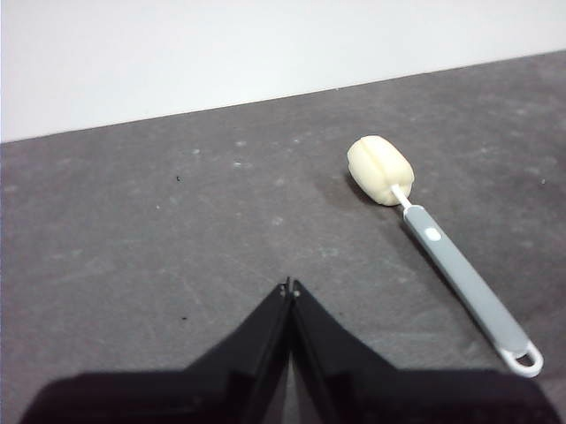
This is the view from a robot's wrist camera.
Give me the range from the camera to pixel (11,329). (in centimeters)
Roughly 29.9 centimeters
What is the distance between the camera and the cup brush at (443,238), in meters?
Roughly 0.322 meters
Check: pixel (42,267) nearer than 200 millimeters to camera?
No
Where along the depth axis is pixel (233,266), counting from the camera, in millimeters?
Roughly 343 millimeters
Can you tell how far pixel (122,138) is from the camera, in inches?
Roughly 25.2 inches
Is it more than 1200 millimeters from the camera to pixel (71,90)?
No
